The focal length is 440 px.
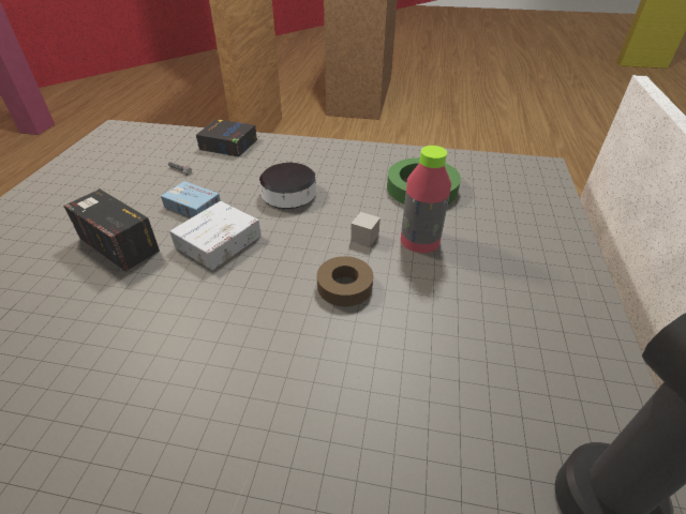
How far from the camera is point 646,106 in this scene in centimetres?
62.8

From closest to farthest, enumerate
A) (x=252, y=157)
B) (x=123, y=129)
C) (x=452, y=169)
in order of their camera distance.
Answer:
(x=452, y=169) → (x=252, y=157) → (x=123, y=129)

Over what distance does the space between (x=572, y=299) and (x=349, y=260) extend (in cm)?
26.5

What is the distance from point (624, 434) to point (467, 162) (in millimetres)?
546

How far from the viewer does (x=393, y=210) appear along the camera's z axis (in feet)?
2.13

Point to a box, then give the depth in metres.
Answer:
(226,137), 0.761 metres

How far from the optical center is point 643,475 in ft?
0.92

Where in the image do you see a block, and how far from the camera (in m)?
(364,228), 0.572 m

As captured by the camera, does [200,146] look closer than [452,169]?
No

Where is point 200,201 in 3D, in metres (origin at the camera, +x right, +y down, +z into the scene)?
(-0.205, -0.079, 0.627)

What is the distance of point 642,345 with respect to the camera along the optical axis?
56.4 centimetres

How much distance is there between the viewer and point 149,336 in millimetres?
470

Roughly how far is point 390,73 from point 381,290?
251.8 centimetres

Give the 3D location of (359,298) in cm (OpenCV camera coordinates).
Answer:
(1.8, 4.7, 50.3)

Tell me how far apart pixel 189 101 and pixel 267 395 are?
2.51m

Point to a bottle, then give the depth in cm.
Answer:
(426, 201), 52.6 cm

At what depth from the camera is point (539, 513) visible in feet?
1.13

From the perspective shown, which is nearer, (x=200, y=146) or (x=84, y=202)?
(x=84, y=202)

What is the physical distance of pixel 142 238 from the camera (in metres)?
0.55

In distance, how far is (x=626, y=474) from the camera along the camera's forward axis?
0.954ft
